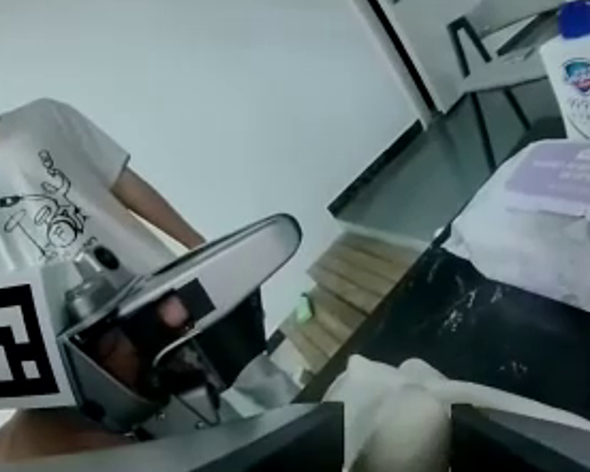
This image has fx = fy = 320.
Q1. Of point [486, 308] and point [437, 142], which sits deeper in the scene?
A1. Point [437, 142].

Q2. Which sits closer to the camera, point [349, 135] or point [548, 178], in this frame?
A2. Point [548, 178].

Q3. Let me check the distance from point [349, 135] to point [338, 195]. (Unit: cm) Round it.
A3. Roughly 36 cm.

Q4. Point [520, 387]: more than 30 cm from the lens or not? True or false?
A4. False.

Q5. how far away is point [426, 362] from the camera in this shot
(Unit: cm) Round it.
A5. Roughly 20 cm.

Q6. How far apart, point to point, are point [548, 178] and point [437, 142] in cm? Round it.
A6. Roughly 185 cm.

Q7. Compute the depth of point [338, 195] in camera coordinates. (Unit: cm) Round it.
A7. Roughly 191 cm.

